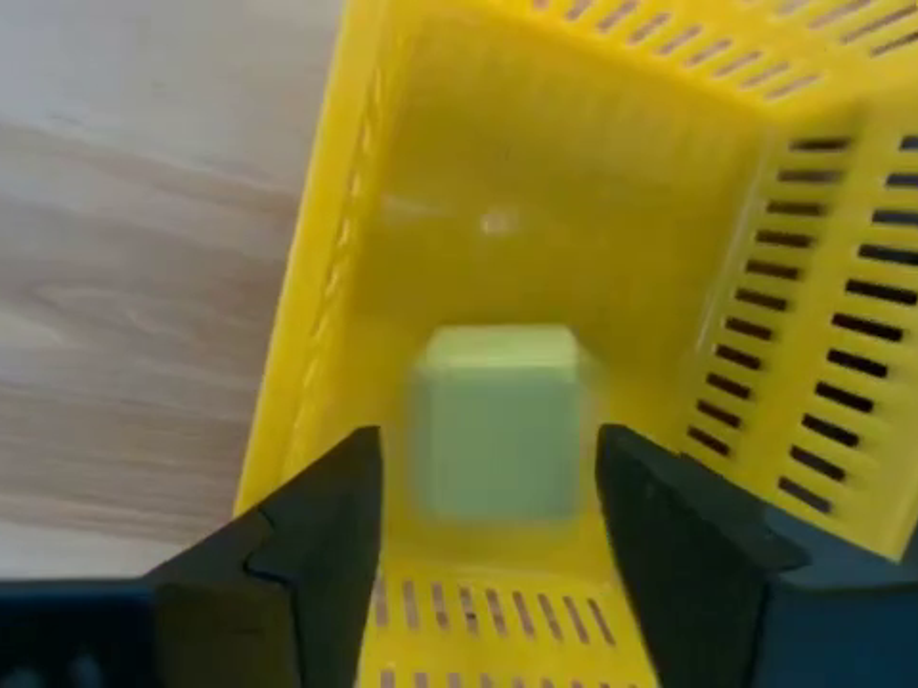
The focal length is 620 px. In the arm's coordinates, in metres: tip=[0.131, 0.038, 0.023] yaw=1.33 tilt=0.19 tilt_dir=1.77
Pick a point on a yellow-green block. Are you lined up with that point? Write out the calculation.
Yellow-green block: at (498, 421)
Where the gripper would land: (498, 449)
Gap right in the picture ≈ 0.000 m
Gap up in the picture ≈ 0.005 m
Picture right, in the arm's axes = (cos(yaw), sin(yaw)) = (cos(1.33), sin(1.33)) = (0.238, 0.971)
Picture up, in the arm's axes = (-sin(yaw), cos(yaw)) = (-0.971, 0.238)
Move = gap right * picture right + gap up * picture up = 0.000 * (0.238, 0.971) + 0.005 * (-0.971, 0.238) = (-0.005, 0.001) m
New position = tip + move = (0.131, 0.038) + (-0.005, 0.001) = (0.126, 0.039) m
Length of the move = sqrt((-0.005)^2 + 0.001^2) = 0.005 m
Lined up (within 0.02 m)? 0.005 < 0.02, so yes
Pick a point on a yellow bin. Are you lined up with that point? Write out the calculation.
Yellow bin: at (809, 211)
Where the gripper would land: (498, 449)
Gap right in the picture ≈ 0.077 m
Gap up in the picture ≈ 0.040 m
Picture right, in the arm's axes = (cos(yaw), sin(yaw)) = (cos(1.33), sin(1.33)) = (0.238, 0.971)
Picture up, in the arm's axes = (-sin(yaw), cos(yaw)) = (-0.971, 0.238)
Move = gap right * picture right + gap up * picture up = 0.077 * (0.238, 0.971) + 0.040 * (-0.971, 0.238) = (-0.021, 0.084) m
New position = tip + move = (0.131, 0.038) + (-0.021, 0.084) = (0.110, 0.122) m
Length of the move = sqrt((-0.021)^2 + 0.084^2) = 0.087 m
Lined up (within 0.02 m)? 0.087 >= 0.02, so no
